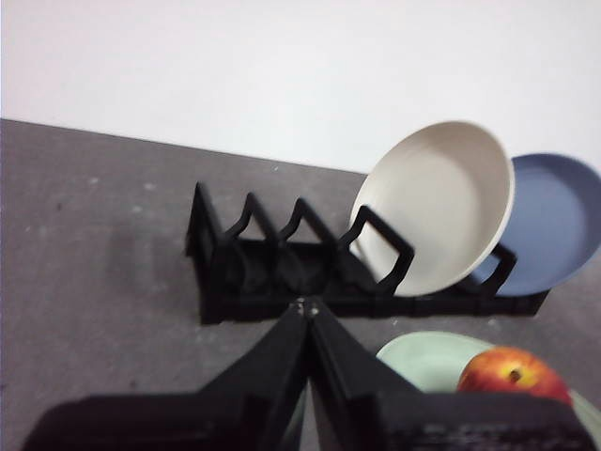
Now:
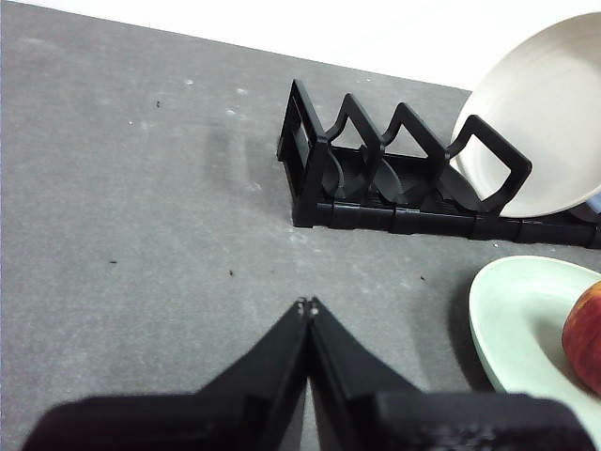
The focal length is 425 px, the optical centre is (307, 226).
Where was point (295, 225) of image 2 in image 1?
[203, 322]
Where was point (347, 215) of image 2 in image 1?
[254, 308]
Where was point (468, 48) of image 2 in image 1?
[361, 139]
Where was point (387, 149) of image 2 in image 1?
[291, 239]
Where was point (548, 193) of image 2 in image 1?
[432, 272]
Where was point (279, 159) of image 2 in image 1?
[187, 254]
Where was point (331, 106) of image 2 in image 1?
[240, 197]
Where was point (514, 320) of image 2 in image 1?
hidden
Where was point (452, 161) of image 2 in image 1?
[351, 245]
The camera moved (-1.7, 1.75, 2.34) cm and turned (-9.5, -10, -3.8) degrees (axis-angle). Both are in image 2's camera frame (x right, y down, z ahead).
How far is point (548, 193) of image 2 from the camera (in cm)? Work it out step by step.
In image 1: (432, 272)
Lens distortion: small
Corrected for the turn = (432, 272) rotated by (9.5, 10, 3.8) degrees = (516, 213)
Parallax in x = 516 - 548 = -32 px
Pixels from centre = 516 - 307 = 209 px
Depth = (focal length * move right - pixels from centre * move ahead) / parallax = (425 * (-1.7) - 209 * 2.34) / (-32) = (-722.5 - 489.06) / (-32) = -1211.56 / (-32) = 37.9 cm
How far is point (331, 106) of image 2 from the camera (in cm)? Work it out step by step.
In image 1: (240, 197)
Lens distortion: small
Corrected for the turn = (240, 197) rotated by (9.5, 10, 3.8) degrees = (319, 123)
Parallax in y = 123 - 106 = 17 px
Pixels from centre = 123 - 226 = -103 px
Depth = (focal length * move down - pixels from centre * move ahead) / parallax = (425 * 1.75 - (-103) * 2.34) / 17 = (743.75 - (-241.02)) / 17 = 984.77 / 17 = 57.9 cm
